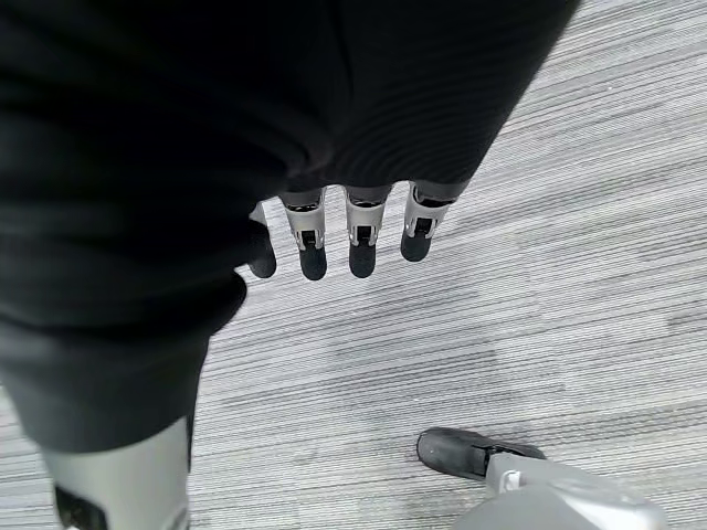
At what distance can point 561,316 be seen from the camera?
54.3cm

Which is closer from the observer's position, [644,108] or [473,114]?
[473,114]

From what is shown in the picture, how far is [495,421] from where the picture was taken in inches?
21.80

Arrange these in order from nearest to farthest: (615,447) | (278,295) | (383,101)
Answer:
(383,101), (615,447), (278,295)

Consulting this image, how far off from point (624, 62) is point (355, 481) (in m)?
0.84

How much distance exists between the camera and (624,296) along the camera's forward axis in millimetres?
523

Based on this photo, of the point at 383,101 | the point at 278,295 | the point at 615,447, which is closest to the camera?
the point at 383,101

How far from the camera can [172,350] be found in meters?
0.06

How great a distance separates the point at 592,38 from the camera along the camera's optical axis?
586 mm

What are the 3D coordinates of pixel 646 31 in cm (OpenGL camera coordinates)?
(51.2, 41.3, -56.1)

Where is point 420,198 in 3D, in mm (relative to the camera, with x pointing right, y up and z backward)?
(33, 33, -137)

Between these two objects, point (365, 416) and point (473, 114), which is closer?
point (473, 114)

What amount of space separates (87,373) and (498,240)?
62.4 cm

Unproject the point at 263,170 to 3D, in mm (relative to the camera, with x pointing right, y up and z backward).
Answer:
(-13, 19, -61)

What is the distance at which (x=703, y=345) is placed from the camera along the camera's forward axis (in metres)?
0.49

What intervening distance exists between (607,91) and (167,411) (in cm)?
76.8

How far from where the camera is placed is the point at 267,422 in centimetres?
68.8

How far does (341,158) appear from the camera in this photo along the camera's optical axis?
8.6 centimetres

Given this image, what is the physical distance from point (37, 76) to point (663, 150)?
0.75 m

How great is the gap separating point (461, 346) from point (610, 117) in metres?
0.44

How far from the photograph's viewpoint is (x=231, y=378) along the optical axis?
0.73 metres

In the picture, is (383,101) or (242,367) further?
(242,367)

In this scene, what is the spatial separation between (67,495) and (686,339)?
699 millimetres
